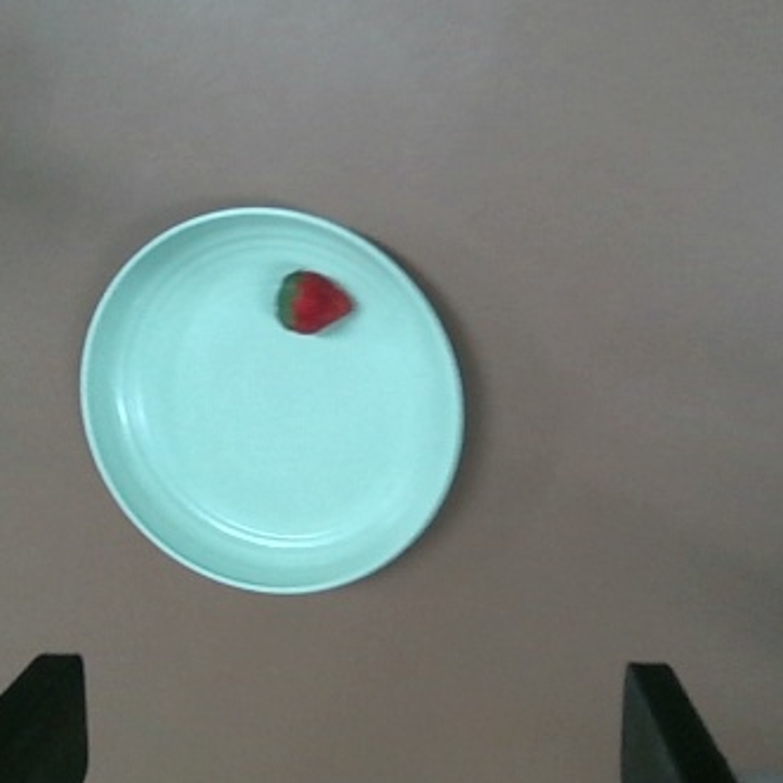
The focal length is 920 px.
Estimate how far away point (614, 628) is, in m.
0.475
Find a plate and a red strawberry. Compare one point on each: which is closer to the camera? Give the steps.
Plate: at (281, 458), depth ≈ 48.5 cm
Red strawberry: at (307, 305), depth ≈ 43.9 cm
Compare the depths: 43.9 < 48.5
Answer: red strawberry
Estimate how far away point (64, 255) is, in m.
0.488
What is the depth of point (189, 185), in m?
0.468
